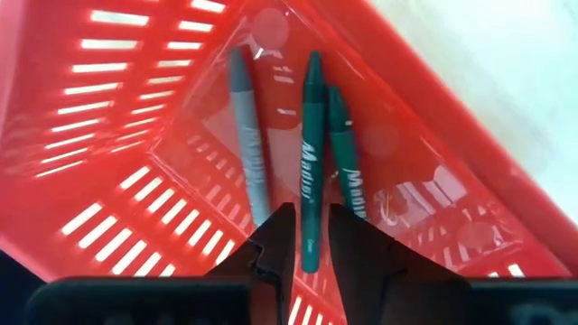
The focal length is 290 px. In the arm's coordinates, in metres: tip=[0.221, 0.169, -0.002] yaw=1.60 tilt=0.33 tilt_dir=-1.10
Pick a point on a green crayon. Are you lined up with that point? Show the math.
Green crayon: at (312, 135)
Going straight down, the gripper lands at: (314, 215)
Gap right in the picture ≈ -0.001 m
Gap up in the picture ≈ 0.032 m
Picture right, in the arm's axes = (cos(yaw), sin(yaw)) = (cos(1.60), sin(1.60)) = (-0.029, 1.000)
Picture up, in the arm's axes = (-sin(yaw), cos(yaw)) = (-1.000, -0.029)
Move = gap right × picture right + gap up × picture up = -0.001 × (-0.029, 1.000) + 0.032 × (-1.000, -0.029) = (-0.032, -0.002) m
Target = tip + move = (0.221, 0.169) + (-0.032, -0.002) = (0.189, 0.167) m
Length of the move = √((-0.032)² + (-0.002)²) = 0.032 m
Lined up (within 0.02 m)? 0.032 ≥ 0.02, so no
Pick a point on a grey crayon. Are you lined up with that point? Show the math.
Grey crayon: at (248, 135)
Going straight down, the gripper lands at: (314, 215)
Gap right in the picture ≈ -0.023 m
Gap up in the picture ≈ 0.030 m
Picture right, in the arm's axes = (cos(yaw), sin(yaw)) = (cos(1.60), sin(1.60)) = (-0.029, 1.000)
Picture up, in the arm's axes = (-sin(yaw), cos(yaw)) = (-1.000, -0.029)
Move = gap right × picture right + gap up × picture up = -0.023 × (-0.029, 1.000) + 0.030 × (-1.000, -0.029) = (-0.029, -0.024) m
Target = tip + move = (0.221, 0.169) + (-0.029, -0.024) = (0.192, 0.145) m
Length of the move = √((-0.029)² + (-0.024)²) = 0.038 m
Lined up (within 0.02 m)? 0.038 ≥ 0.02, so no
